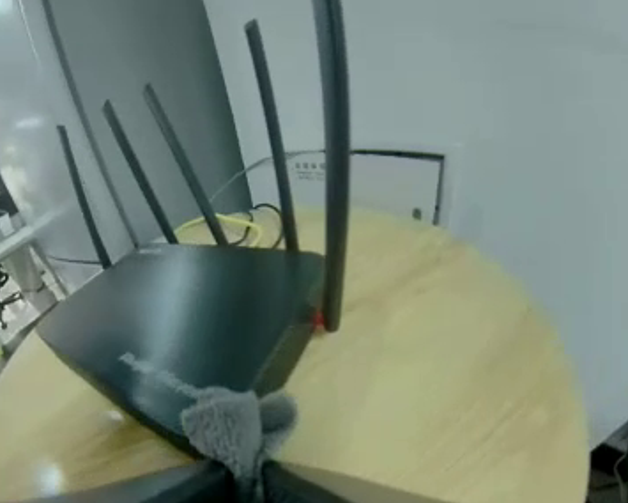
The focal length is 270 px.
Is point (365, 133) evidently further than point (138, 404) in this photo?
Yes

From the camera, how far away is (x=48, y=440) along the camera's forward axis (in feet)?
0.343

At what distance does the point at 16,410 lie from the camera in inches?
4.77

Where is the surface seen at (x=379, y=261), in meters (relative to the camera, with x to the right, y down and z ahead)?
(0.073, 0.009, 0.304)

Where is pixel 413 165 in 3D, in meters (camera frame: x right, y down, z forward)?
(0.146, -0.128, 0.404)

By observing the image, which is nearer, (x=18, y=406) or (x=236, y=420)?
(x=236, y=420)

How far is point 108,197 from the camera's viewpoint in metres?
0.418

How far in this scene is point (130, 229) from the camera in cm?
44.8

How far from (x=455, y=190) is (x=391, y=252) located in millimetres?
178

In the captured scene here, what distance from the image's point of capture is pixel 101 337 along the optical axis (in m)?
0.149

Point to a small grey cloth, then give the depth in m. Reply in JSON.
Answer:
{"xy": [227, 424], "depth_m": 0.082}

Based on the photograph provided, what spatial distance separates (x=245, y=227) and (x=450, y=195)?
1.041 feet

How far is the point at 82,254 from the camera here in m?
0.473

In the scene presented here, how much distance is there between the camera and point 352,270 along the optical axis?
11.41 inches

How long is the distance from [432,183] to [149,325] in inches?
15.97

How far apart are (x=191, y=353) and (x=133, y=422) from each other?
0.078 meters

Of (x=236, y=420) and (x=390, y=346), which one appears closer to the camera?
(x=236, y=420)

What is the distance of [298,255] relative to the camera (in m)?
0.228
